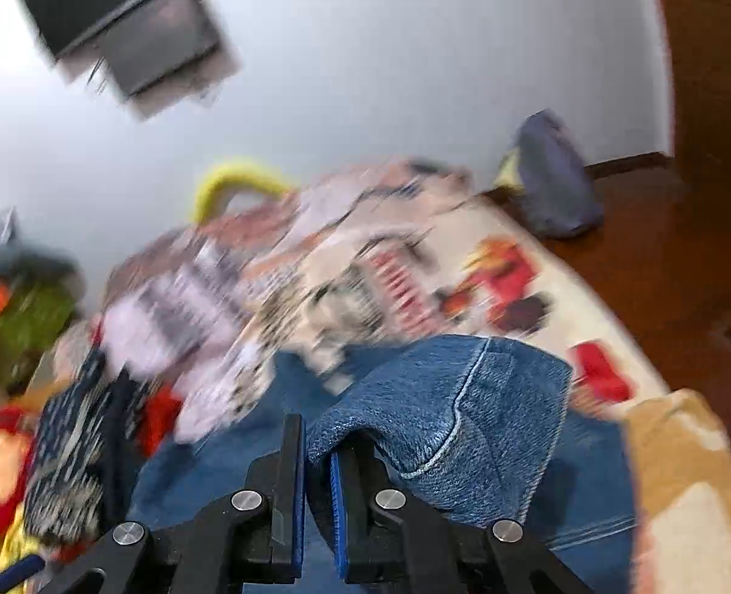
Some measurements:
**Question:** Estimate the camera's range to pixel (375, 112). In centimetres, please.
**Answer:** 125.4 cm

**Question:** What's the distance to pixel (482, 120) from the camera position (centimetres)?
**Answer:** 131.1 cm

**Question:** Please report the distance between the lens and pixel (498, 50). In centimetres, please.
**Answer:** 113.7 cm

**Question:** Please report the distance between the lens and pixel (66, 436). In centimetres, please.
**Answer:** 35.5 cm

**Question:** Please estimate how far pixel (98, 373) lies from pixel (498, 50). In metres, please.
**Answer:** 1.546 m

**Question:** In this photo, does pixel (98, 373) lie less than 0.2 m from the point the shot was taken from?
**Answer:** no

